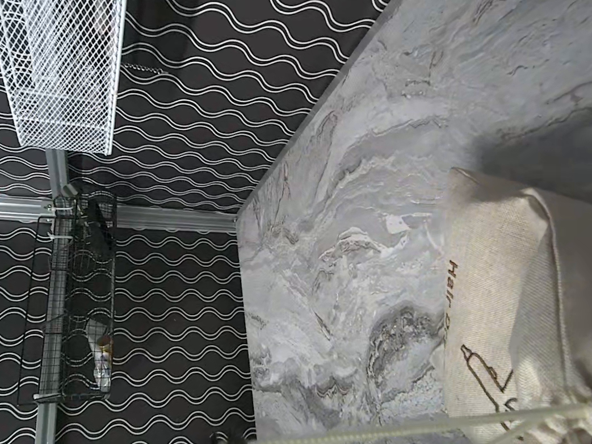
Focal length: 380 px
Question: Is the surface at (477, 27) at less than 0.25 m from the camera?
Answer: no

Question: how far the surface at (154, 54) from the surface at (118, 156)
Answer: 0.243 m

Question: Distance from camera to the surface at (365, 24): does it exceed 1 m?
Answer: no

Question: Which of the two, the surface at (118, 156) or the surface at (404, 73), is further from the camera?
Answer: the surface at (118, 156)

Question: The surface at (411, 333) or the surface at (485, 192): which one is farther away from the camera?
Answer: the surface at (411, 333)

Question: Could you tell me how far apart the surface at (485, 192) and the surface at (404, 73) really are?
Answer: 0.210 m

